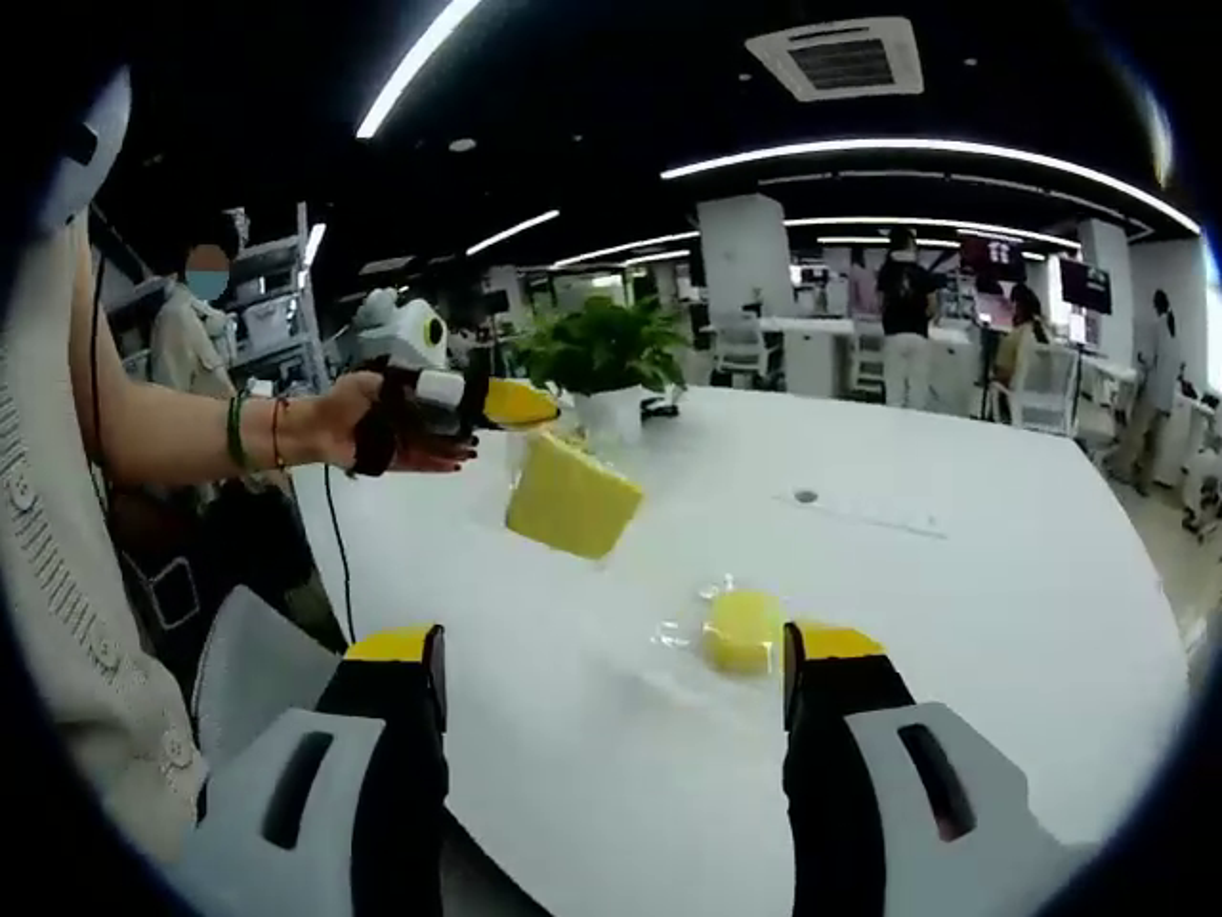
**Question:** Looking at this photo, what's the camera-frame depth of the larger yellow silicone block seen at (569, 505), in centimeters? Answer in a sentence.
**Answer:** In this image, the depth of the larger yellow silicone block seen at (569, 505) is roughly 26.5 cm.

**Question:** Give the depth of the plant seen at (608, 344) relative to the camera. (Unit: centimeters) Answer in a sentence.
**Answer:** The plant seen at (608, 344) is at a depth of 77.2 cm.

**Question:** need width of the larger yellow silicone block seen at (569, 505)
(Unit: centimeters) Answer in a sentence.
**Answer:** The real-world width of the larger yellow silicone block seen at (569, 505) is close to 8.1 cm.

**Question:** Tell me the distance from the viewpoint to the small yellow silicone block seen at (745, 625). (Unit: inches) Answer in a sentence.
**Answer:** The z-distance from the camera to the small yellow silicone block seen at (745, 625) is 12.5 in.

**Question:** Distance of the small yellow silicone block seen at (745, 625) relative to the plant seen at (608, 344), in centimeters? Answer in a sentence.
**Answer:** Taking depth into account, the plant seen at (608, 344) and the small yellow silicone block seen at (745, 625) are 59.4 cm apart.

